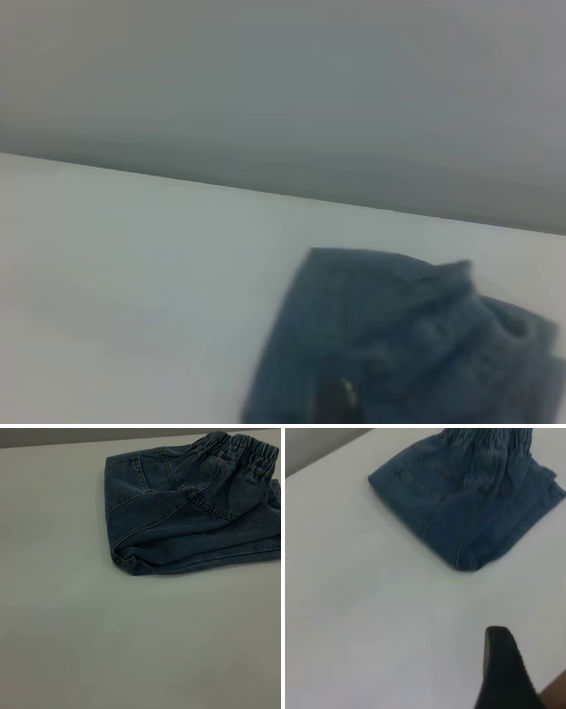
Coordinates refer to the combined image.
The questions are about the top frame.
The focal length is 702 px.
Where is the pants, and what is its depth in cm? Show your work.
Pixel: (409, 367)
Opposite edges: (268, 338), (556, 408)
Apparent size = sqrt((556 - 268)^2 + (408 - 338)^2) = 296 px
Physical size: about 28.0 cm
Depth = focal length * physical size / apparent size = 702 * 28.0 / 296 = 66.4 cm
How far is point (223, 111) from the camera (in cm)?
97.3
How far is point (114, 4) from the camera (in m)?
0.914
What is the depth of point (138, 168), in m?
1.127
